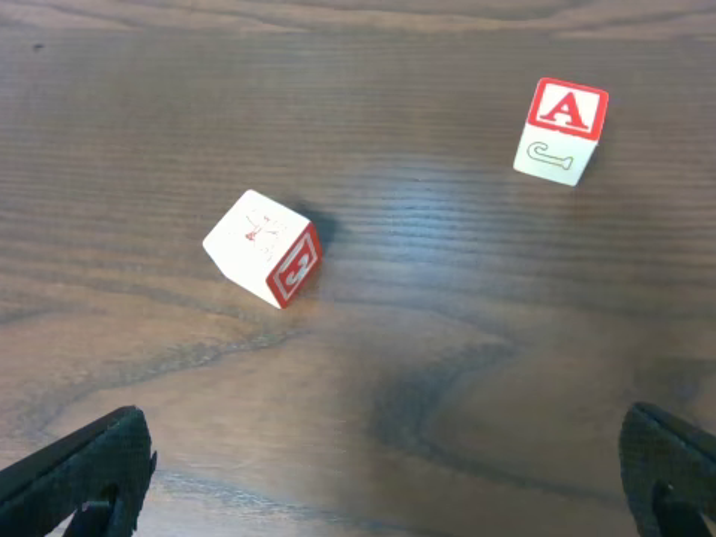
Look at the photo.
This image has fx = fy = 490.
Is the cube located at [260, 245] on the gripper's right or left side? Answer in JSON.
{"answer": "left"}
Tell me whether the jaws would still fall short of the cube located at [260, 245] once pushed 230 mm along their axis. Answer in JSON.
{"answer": false}
